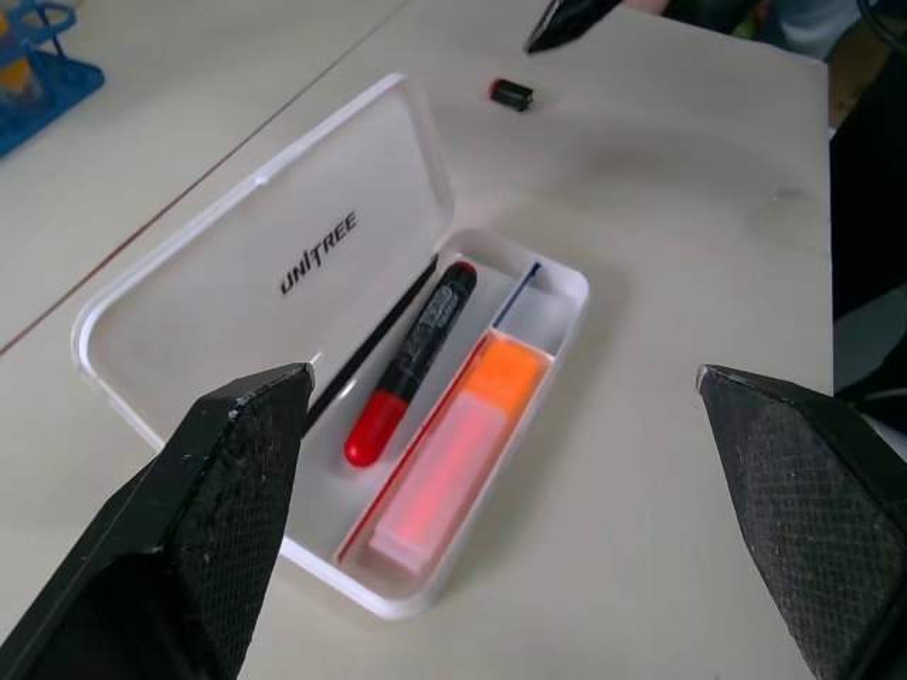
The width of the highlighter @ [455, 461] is 3.1 cm.
